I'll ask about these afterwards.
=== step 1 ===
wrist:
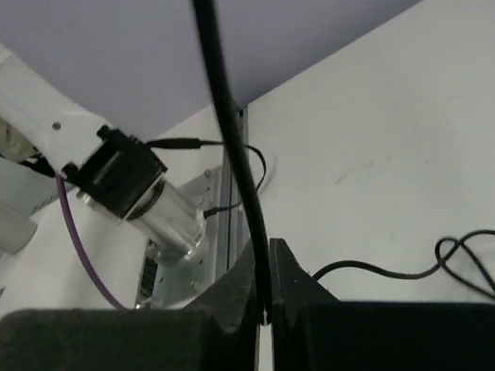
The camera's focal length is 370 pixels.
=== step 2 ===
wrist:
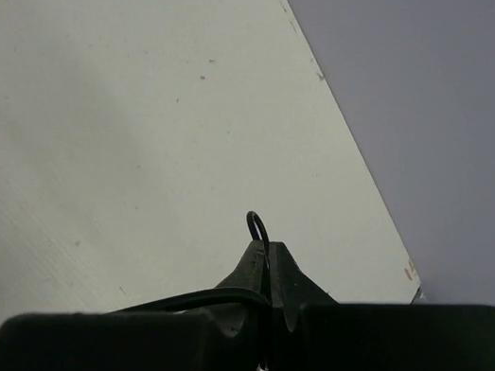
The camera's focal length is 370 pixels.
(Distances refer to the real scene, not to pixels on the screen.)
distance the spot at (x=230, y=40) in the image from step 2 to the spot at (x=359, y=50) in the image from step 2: 19 cm.
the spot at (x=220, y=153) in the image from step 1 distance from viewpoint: 55 cm.
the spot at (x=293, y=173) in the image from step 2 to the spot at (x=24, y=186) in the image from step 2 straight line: 32 cm.
